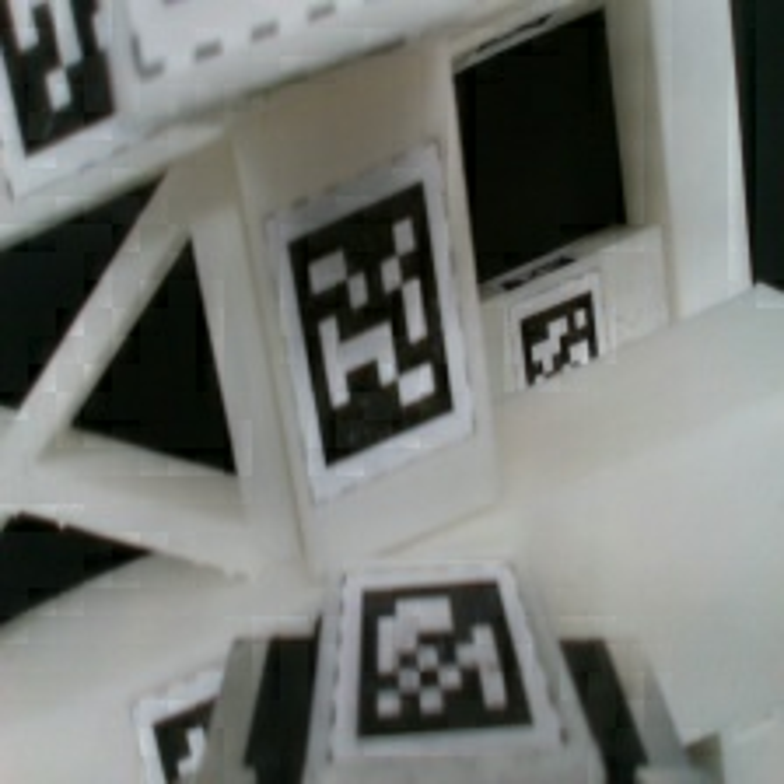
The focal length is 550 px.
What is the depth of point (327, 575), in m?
0.085
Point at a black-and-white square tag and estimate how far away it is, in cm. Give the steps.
Pixel: (372, 323)
Endpoints: (289, 336), (455, 312)
Span in pixels = √((455 - 289)² + (336 - 312)²) = 168 px
Real span ≈ 2.4 cm
Depth = focal length × real span / span in pixels = 550 × 2.4 / 168 = 7.9 cm
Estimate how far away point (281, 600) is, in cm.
8.7
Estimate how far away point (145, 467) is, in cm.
9.8
